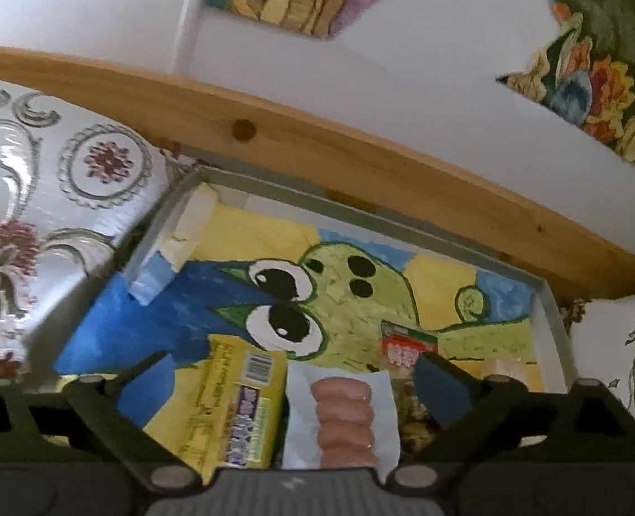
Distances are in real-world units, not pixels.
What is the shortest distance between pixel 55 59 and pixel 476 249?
1.435 ft

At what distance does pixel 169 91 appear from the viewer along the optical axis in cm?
31.3

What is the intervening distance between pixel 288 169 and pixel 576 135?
0.31 m

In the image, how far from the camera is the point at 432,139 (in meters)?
0.39

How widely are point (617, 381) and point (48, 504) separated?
1.275ft

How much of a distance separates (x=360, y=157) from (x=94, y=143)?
21.1 cm

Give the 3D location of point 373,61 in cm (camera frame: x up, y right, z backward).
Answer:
(18.5, 5.4, -35.7)

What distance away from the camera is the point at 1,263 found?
7.64 inches

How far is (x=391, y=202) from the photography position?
0.36 m

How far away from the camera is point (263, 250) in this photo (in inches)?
13.18

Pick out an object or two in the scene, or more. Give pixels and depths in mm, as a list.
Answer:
- tray (552, 316): 347 mm
- sausage pack (342, 419): 214 mm
- yellow packet (239, 405): 226 mm

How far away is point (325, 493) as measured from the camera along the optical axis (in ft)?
0.19

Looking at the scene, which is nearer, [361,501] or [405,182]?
[361,501]

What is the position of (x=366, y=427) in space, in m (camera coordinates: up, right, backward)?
(-0.093, 0.028, -0.214)

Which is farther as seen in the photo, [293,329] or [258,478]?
[293,329]

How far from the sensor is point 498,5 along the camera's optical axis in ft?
1.03

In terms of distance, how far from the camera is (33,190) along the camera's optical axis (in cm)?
21.7

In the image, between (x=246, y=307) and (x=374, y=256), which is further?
(x=374, y=256)
